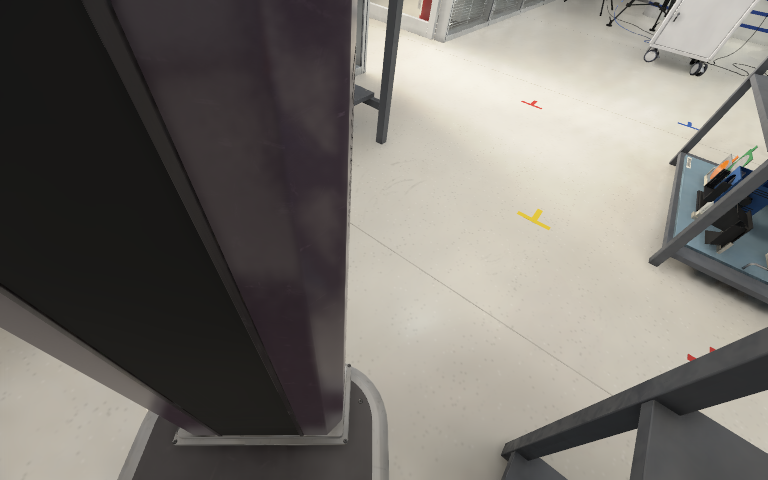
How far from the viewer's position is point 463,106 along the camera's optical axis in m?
1.937

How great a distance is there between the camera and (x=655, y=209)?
4.698 ft

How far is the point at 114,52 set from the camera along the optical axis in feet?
0.277

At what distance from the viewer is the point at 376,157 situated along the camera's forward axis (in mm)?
1475

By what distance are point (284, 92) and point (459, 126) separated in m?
1.825

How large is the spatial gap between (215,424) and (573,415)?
0.555 m

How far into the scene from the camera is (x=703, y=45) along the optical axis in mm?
2705

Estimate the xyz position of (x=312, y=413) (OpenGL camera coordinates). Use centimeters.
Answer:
(-8.9, -21.6, -38.9)

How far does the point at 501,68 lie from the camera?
2461 mm

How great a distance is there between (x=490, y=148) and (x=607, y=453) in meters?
1.331

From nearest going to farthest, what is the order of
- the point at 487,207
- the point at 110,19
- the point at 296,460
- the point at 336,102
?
the point at 110,19 < the point at 336,102 < the point at 296,460 < the point at 487,207

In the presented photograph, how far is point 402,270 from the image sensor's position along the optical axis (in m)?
1.052

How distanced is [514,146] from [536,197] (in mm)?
419

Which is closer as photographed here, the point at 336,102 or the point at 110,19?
the point at 110,19

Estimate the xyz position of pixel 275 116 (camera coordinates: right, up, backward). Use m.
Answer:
(-0.035, 0.040, -0.100)

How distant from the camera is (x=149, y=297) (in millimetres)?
179

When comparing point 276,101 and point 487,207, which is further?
point 487,207

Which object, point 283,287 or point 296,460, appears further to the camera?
point 296,460

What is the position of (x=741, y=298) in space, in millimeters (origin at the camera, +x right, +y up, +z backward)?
(1291, -211, -1127)

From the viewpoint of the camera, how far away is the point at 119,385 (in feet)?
0.966

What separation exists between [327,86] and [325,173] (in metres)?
0.036

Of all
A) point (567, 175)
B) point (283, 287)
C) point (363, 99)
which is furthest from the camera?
point (567, 175)

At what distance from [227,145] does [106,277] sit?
119 mm
